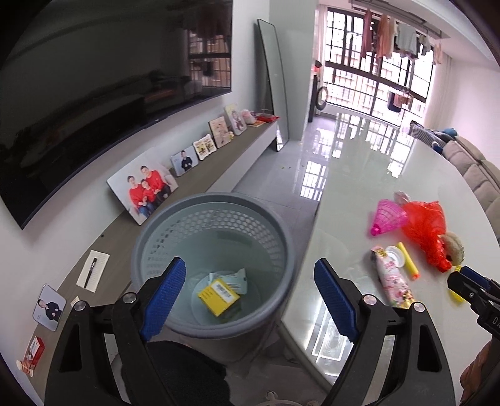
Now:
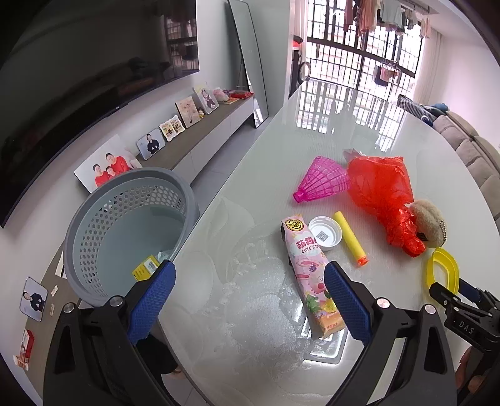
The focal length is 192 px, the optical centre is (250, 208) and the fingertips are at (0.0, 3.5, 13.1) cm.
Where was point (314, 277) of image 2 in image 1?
[396, 288]
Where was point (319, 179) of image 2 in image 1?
[388, 218]
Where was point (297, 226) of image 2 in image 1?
[383, 253]
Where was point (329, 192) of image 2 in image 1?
[393, 228]
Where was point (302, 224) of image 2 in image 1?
[385, 252]
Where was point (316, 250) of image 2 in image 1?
[396, 270]
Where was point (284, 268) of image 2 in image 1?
[374, 283]
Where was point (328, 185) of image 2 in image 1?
[394, 222]
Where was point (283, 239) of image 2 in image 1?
[374, 263]
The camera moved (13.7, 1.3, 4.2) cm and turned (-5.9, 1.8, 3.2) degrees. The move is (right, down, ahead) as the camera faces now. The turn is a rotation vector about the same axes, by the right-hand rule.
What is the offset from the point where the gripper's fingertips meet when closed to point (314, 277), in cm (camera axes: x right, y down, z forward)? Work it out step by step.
Match in image 1: (396, 288)
Lens distortion: too large to triangulate
Depth by eye ≈ 15.9 cm
Right of the camera ≈ 5.8 cm
Down from the camera ≈ 6.3 cm
Offset = (right, down, depth) − fingertips = (5.8, 6.3, 15.9) − (0.0, 3.5, 13.1) = (5.8, 2.8, 2.8) cm
Between the fingers? no
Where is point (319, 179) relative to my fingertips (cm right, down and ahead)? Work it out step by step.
Match in image 1: (388, 218)
Lens distortion: too large to triangulate
Depth by eye ≈ 22.3 cm
Right of the camera ≈ 8.5 cm
Down from the camera ≈ -3.6 cm
Offset = (right, down, depth) − fingertips = (8.5, -3.6, 22.3) − (0.0, 3.5, 13.1) = (8.5, -7.1, 9.2) cm
Between the fingers? no
